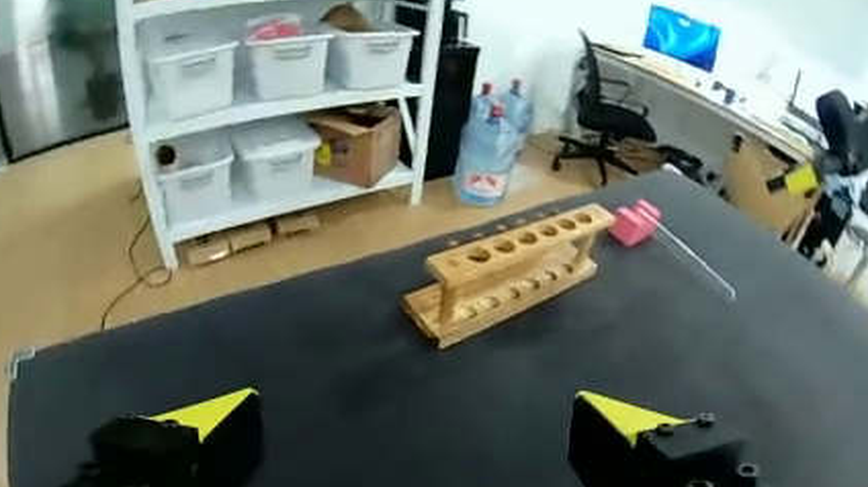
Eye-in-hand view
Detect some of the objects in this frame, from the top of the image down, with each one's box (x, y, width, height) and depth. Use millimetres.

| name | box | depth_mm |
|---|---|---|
| computer monitor | [643, 6, 78, 66] | 2303 |
| white plastic storage bin | [328, 23, 92, 67] | 1504 |
| white plastic storage bin | [145, 29, 92, 92] | 1181 |
| black office chair | [551, 31, 106, 155] | 2169 |
| white plastic storage bin | [244, 31, 88, 69] | 1362 |
| white desk | [594, 43, 223, 119] | 2262 |
| large blue water bottle | [502, 78, 32, 61] | 2364 |
| large blue water bottle | [454, 102, 62, 105] | 1907 |
| brown cardboard box | [307, 106, 94, 80] | 1690 |
| white plastic storage bin | [231, 119, 90, 82] | 1524 |
| white plastic storage bin | [151, 133, 82, 92] | 1383 |
| wooden test tube rack | [403, 205, 209, 143] | 448 |
| pink plastic block | [610, 207, 47, 41] | 562 |
| brown cardboard box | [272, 211, 47, 26] | 1772 |
| brown cardboard box | [227, 221, 45, 33] | 1654 |
| brown cardboard box | [178, 233, 55, 33] | 1582 |

